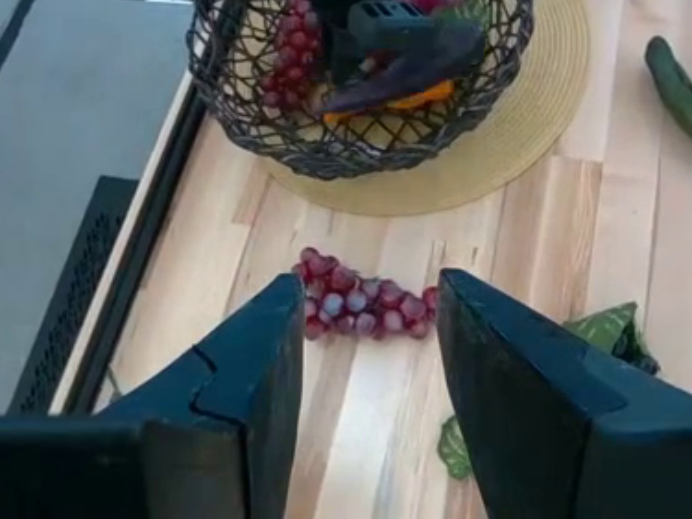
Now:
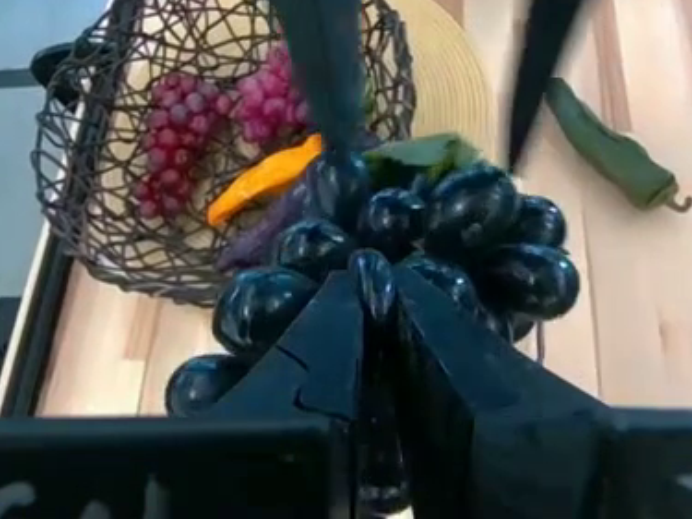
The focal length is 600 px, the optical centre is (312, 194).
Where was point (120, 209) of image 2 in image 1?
[248, 95]
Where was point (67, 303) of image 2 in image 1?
[187, 170]
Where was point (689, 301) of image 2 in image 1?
out of view
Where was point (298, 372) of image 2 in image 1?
on the gripper
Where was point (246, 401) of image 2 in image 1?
on the gripper
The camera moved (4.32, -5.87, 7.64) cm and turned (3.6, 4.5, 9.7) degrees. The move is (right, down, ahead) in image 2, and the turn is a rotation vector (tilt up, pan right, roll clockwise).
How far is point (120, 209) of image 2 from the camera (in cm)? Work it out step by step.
Match in image 1: (248, 95)
Lens distortion: small
Without the rotation = (248, 95) rotated by (-3.6, -4.5, -9.7) degrees = (188, 148)
Shift in x = 188 - 120 = 68 px
Pixels from centre = 188 - 312 = -124 px
Depth = (focal length × move right - pixels from centre × move ahead) / shift = (600 × 4.32 - (-124) × 7.64) / 68 = (2592 - (-947.36)) / 68 = 3539.36 / 68 = 52.0 cm
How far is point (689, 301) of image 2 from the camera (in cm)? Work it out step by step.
Match in image 1: out of view, so can't triangulate
Depth by eye ≈ 41.9 cm
